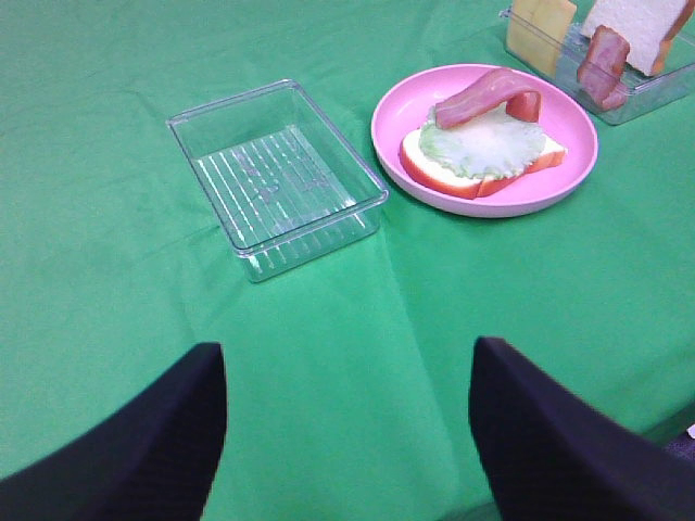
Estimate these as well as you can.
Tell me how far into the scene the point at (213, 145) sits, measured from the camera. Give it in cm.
54 cm
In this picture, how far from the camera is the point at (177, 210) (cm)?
49 cm
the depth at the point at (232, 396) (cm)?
37 cm
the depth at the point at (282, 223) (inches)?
19 in
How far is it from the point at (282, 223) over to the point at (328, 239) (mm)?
58 mm
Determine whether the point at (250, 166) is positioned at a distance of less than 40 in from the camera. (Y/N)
Y
